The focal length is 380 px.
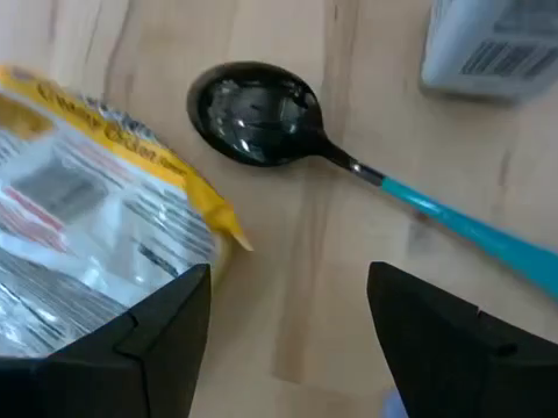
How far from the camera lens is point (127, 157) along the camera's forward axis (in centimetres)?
14.6

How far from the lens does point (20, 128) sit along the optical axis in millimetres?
143

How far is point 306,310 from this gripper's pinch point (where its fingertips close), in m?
0.048

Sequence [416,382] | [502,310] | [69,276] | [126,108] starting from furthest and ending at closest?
[126,108]
[502,310]
[69,276]
[416,382]

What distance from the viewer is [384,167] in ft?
0.512

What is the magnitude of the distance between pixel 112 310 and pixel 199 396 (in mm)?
57

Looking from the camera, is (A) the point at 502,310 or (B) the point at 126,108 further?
(B) the point at 126,108

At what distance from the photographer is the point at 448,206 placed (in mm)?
151

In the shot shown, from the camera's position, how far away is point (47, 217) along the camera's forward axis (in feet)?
0.424

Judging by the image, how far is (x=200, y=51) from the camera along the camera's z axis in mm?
172

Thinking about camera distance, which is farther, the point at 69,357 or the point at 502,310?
the point at 502,310

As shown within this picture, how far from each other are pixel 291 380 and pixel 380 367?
3.5 cm

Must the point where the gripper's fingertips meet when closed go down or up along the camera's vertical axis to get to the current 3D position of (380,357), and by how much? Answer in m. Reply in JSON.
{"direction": "down", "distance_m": 0.037}

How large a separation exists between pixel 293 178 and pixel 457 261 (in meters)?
0.072

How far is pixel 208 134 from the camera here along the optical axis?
0.516ft

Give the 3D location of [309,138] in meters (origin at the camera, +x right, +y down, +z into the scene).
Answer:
(0.011, -0.026, 0.142)

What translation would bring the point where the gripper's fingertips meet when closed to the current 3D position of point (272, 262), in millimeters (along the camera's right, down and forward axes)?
(-6, 2, 46)

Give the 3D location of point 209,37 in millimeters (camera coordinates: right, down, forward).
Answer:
(-32, -79, 172)

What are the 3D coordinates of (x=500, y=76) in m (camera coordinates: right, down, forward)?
(0.075, -0.045, 0.132)

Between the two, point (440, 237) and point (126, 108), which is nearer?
point (440, 237)

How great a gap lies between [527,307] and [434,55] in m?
0.099

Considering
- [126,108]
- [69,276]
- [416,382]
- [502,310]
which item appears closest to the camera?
[416,382]

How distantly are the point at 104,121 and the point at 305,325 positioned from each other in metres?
0.117

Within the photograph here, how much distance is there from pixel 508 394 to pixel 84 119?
159mm

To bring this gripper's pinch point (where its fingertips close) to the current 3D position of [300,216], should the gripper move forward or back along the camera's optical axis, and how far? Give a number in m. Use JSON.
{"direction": "forward", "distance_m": 0.047}

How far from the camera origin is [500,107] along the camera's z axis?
0.506 feet

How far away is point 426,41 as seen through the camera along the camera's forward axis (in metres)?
0.160
